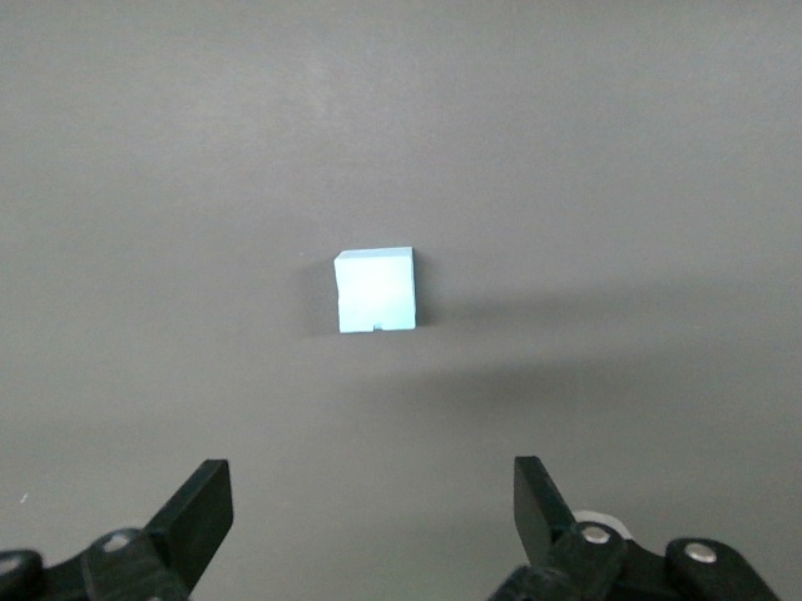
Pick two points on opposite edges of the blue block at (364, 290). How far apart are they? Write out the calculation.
True size ≈ 5.7 cm
Opposite edges: (338, 292), (413, 287)
Apparent size = √((413 − 338)² + (292 − 287)²) = 75 px
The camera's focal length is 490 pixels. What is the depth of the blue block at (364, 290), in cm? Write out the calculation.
Distance = focal length × true size / apparent size = 490 × 5.7 / 75 = 37.2 cm
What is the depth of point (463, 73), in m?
0.399
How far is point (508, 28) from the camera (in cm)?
39.1
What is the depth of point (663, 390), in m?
0.455
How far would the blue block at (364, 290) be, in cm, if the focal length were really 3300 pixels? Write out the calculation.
Distance = focal length × true size / apparent size = 3300 × 5.7 / 75 = 250.8 cm
